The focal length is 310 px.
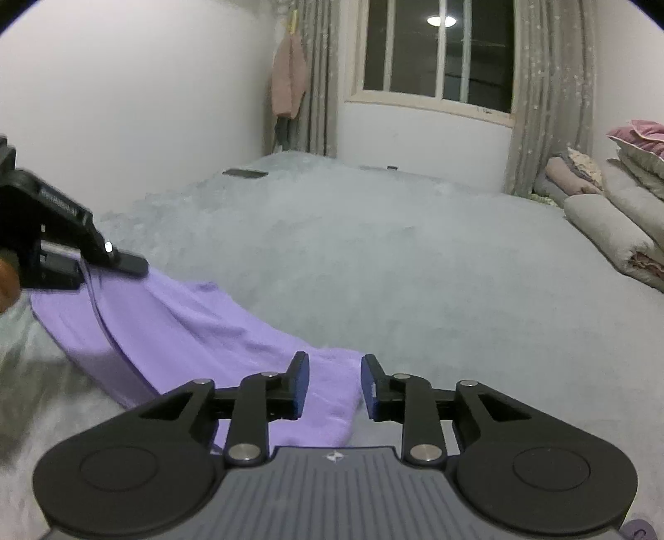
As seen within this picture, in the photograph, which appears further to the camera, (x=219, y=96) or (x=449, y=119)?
(x=449, y=119)

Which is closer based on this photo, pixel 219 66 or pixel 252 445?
pixel 252 445

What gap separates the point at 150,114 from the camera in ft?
4.096

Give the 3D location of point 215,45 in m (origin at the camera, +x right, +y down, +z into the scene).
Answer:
(-0.794, -1.628, 1.467)

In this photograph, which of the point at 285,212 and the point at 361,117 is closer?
the point at 285,212

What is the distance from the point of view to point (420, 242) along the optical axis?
0.574 m

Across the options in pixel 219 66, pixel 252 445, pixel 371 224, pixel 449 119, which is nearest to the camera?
pixel 252 445

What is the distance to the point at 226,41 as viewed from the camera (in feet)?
5.080

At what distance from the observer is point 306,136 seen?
231.8 cm

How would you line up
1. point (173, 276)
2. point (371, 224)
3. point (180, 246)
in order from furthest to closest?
point (371, 224), point (180, 246), point (173, 276)

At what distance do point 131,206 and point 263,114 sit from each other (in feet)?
6.730

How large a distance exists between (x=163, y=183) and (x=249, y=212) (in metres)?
1.232

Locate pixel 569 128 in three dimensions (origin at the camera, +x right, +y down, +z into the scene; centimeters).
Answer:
(187.6, -127.7, 166.2)

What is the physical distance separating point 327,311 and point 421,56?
105.89 inches

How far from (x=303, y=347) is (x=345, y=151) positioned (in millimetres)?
2466

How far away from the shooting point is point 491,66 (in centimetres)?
185.5

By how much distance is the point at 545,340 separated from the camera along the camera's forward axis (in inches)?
12.68

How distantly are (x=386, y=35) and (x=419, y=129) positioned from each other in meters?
0.954

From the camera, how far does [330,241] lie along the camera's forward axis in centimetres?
54.0

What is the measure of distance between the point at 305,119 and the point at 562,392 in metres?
2.530

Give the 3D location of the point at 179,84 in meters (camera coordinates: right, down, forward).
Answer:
(-0.908, -1.202, 1.350)

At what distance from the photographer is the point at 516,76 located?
1.710 m

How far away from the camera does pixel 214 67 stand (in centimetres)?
156.3
